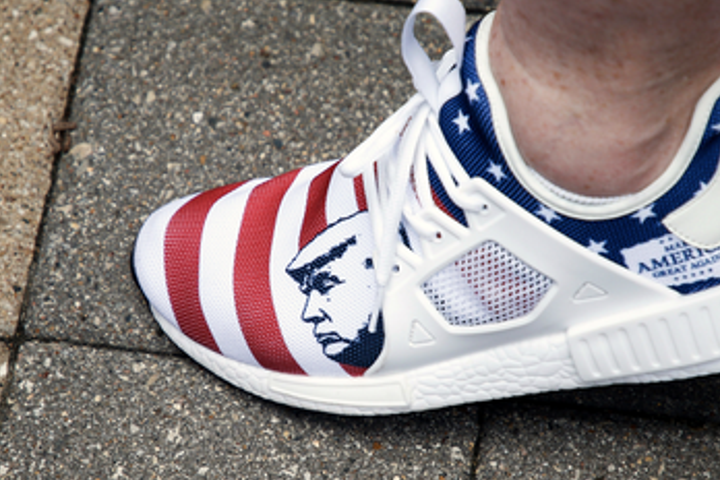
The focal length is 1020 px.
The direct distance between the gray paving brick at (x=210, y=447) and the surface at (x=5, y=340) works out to 103 millimetres.
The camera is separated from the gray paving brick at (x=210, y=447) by 429 millimetres.
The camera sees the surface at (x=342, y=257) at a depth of 394 millimetres.
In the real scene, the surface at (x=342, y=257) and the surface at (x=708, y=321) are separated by 136 millimetres, point to point.
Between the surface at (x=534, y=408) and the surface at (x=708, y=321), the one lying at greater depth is the surface at (x=534, y=408).
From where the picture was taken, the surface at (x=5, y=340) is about 447 millimetres away.
